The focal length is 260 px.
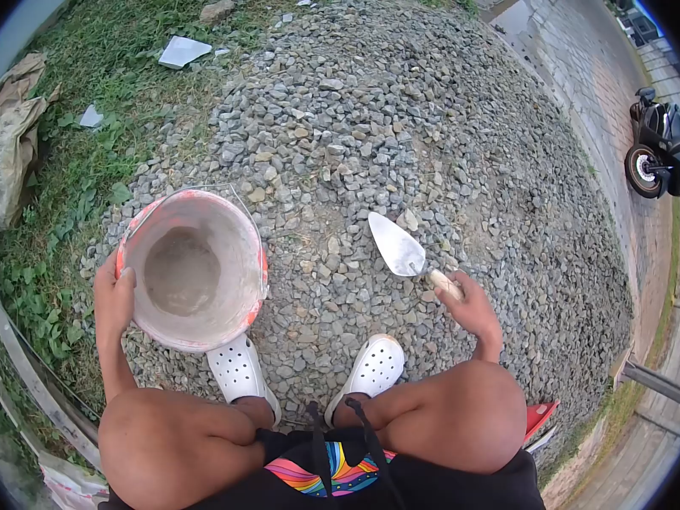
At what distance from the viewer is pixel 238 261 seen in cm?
46.5

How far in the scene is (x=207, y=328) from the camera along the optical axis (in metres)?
0.398

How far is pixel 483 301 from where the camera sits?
37.6cm

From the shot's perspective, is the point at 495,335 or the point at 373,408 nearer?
the point at 373,408

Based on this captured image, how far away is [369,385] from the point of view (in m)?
0.502

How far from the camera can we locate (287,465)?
0.175m

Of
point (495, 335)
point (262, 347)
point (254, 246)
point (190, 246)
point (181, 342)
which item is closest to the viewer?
point (181, 342)

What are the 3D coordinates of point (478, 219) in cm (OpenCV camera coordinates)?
(37.7, -9.7, 63.7)

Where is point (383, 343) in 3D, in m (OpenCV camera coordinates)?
(0.097, 0.194, 0.545)

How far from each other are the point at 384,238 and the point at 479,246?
1.041ft

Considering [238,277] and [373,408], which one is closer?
[373,408]

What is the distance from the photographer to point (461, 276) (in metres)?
0.428

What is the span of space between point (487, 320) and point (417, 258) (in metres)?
0.207

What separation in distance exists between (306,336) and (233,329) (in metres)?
0.215

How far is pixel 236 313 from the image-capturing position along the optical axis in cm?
41.8

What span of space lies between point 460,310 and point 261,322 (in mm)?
403

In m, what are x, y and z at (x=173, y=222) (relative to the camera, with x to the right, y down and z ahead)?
(-0.306, -0.061, 0.411)

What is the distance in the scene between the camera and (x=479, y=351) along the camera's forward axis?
361mm

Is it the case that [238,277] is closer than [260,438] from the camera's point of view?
No

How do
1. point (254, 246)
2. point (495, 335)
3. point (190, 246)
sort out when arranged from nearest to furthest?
point (495, 335), point (254, 246), point (190, 246)

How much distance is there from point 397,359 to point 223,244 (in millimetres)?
446

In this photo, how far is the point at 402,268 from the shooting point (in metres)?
0.514

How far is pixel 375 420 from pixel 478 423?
15.6 cm
